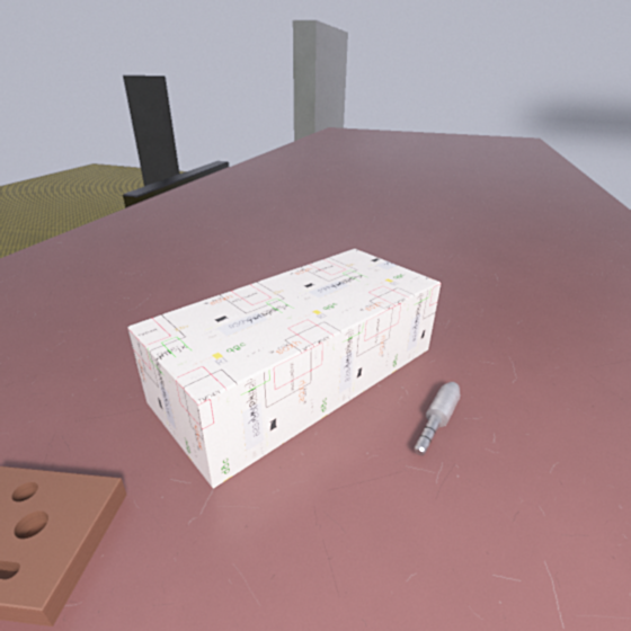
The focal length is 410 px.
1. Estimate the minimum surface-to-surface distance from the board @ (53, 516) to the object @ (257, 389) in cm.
3.3
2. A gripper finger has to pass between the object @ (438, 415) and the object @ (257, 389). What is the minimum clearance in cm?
3.5
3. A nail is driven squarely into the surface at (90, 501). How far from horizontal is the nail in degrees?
90
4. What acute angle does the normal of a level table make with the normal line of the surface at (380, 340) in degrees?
90
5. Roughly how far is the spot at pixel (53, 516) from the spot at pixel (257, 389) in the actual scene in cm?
10.1
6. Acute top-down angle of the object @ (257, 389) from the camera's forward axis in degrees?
48
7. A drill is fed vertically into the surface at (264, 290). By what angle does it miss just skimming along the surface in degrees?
90
